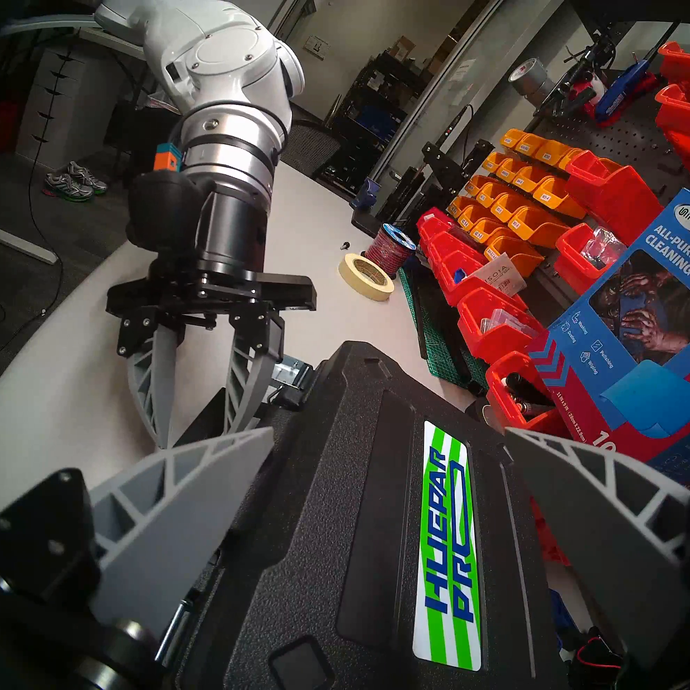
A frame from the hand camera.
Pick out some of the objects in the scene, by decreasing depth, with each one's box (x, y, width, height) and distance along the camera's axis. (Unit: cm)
- black office chair: [281, 120, 62, 59]; 162.7 cm
- sneaker: [66, 161, 41, 33]; 154.3 cm
- yellow plastic bin: [476, 178, 36, 30]; 82.7 cm
- yellow plastic bin: [500, 129, 26, 20]; 82.1 cm
- yellow plastic bin: [490, 192, 38, 31]; 75.7 cm
- yellow plastic bin: [511, 165, 38, 28]; 72.7 cm
- yellow plastic bin: [508, 206, 61, 42]; 68.5 cm
- beige masking tape roll: [338, 254, 56, 47]; 67.9 cm
- yellow plastic bin: [484, 235, 60, 43]; 65.8 cm
- yellow plastic bin: [533, 176, 54, 43]; 62.4 cm
- red plastic bin: [457, 289, 88, 75]; 48.4 cm
- red plastic bin: [566, 151, 97, 95]; 43.4 cm
- red plastic bin: [486, 351, 85, 88]; 38.4 cm

